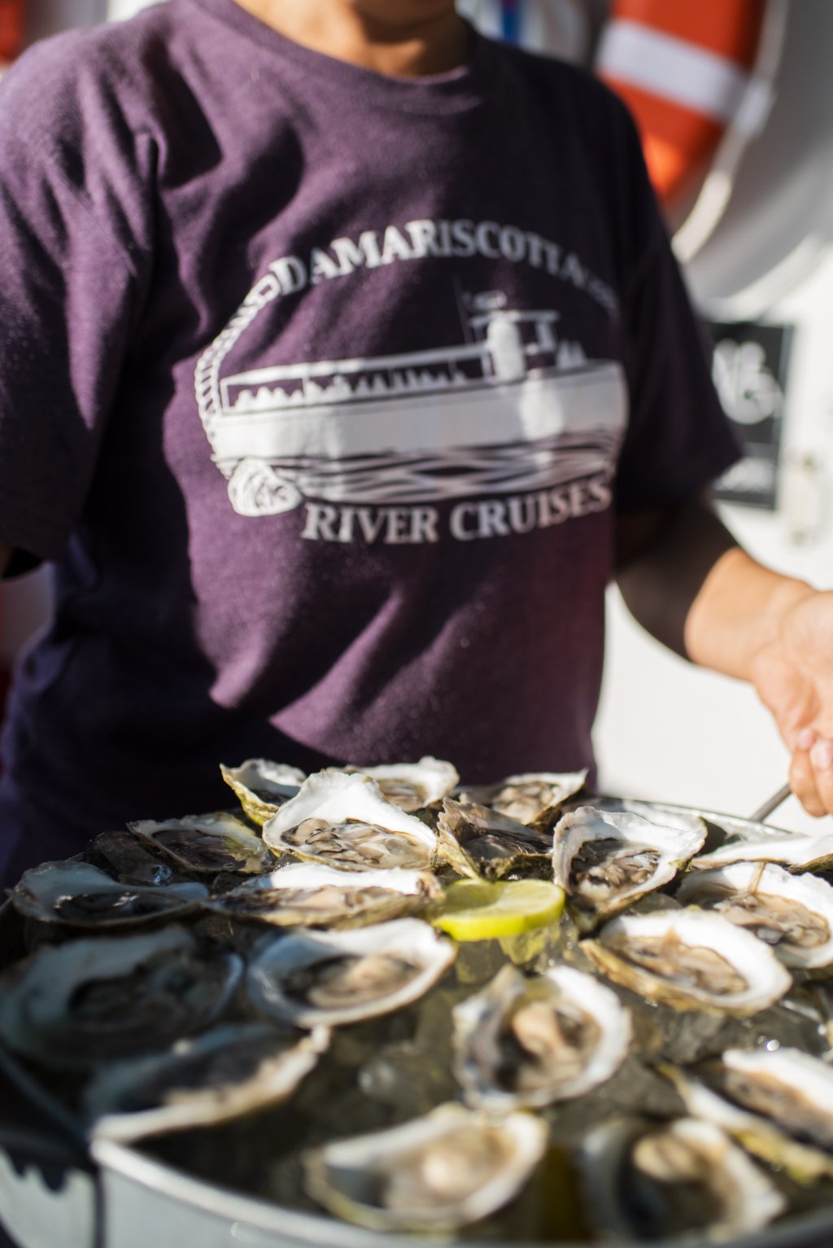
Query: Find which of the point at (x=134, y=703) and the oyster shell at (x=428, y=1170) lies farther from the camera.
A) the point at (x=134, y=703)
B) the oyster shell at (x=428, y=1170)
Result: A
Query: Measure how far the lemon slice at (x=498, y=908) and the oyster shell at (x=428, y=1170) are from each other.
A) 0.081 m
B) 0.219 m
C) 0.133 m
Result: C
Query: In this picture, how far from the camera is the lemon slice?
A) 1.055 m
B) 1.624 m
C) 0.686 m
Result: C
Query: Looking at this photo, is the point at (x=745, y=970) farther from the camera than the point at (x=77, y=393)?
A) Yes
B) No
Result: B
